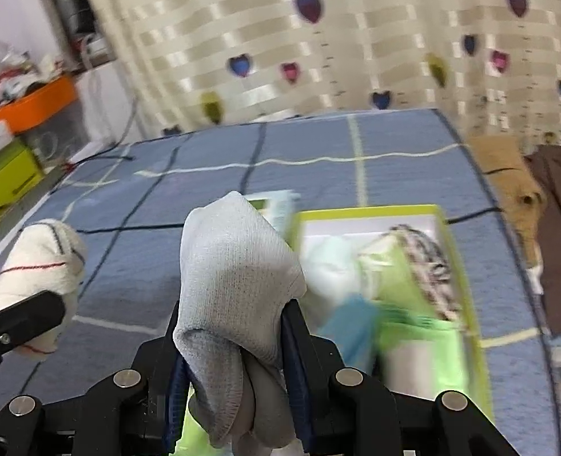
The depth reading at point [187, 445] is 0.18 m.
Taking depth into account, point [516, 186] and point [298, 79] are 0.47 m apart.
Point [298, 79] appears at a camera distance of 0.69 m.
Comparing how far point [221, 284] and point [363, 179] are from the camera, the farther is point [363, 179].
